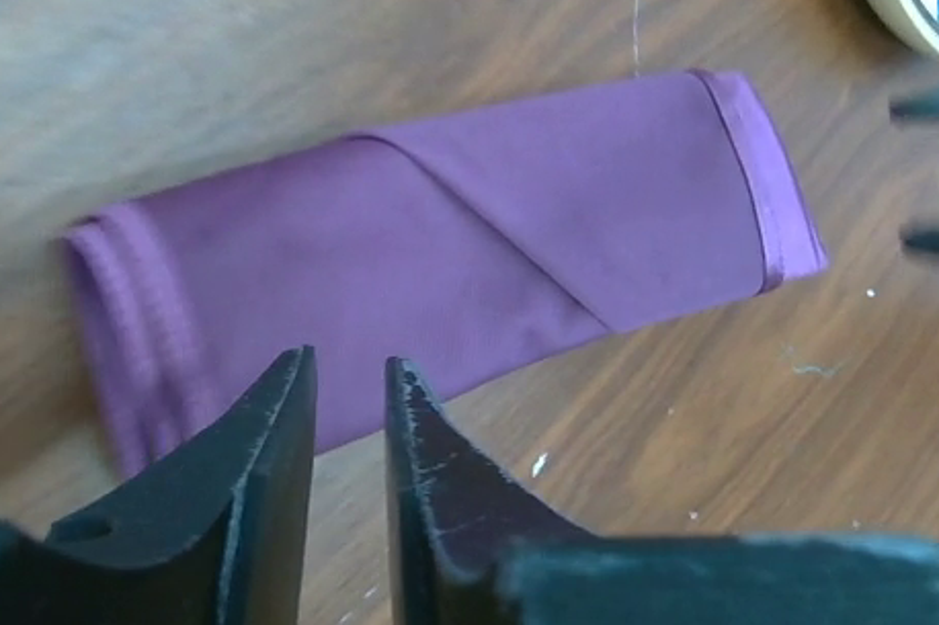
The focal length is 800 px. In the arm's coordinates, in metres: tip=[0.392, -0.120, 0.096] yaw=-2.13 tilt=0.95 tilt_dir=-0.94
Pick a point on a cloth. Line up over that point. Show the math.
Cloth: pixel (476, 242)
Where the gripper would land: (250, 339)
Gap right in the image ≈ 0.070 m
Gap up in the image ≈ 0.025 m
Image right, in the arm's axes = (cos(yaw), sin(yaw)) = (cos(-2.13), sin(-2.13)) = (-0.531, -0.848)
Image up, in the arm's axes = (-sin(yaw), cos(yaw)) = (0.848, -0.531)
Move = gap right * image right + gap up * image up = 0.070 * (-0.531, -0.848) + 0.025 * (0.848, -0.531) = (-0.016, -0.073) m
Target = tip + move = (0.392, -0.120) + (-0.016, -0.073) = (0.376, -0.193) m
Length of the move = sqrt((-0.016)^2 + (-0.073)^2) = 0.075 m
Already lined up (within 0.02 m)? 0.075 >= 0.02, so no
